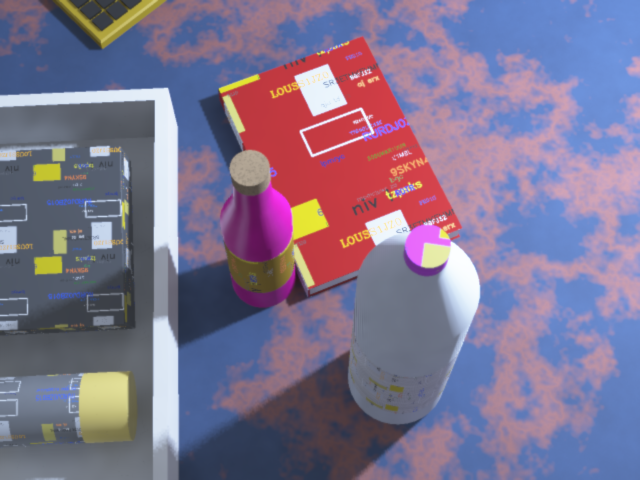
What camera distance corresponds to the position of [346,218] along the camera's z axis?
103.1cm

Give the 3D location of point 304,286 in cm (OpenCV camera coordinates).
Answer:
(-1.4, 4.3, 101.7)

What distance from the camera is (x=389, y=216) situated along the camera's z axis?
103.2 cm

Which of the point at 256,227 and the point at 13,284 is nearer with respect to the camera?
the point at 256,227

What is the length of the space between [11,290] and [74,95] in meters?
0.196

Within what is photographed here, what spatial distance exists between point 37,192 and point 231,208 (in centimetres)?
20.1

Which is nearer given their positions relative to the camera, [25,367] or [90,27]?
[25,367]

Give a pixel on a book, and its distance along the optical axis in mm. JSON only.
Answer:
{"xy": [337, 159], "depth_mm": 1055}

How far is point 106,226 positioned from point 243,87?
0.219 metres

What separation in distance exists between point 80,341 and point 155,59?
0.308 m

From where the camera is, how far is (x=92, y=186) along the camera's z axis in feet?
3.167

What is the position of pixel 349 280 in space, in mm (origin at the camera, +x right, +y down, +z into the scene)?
(28, 38, 1029)

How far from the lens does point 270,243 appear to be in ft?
2.917

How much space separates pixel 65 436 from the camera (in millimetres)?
926

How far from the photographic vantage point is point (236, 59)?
1124 millimetres

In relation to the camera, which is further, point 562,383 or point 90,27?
point 90,27

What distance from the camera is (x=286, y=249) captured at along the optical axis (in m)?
0.921

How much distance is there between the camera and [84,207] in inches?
37.89
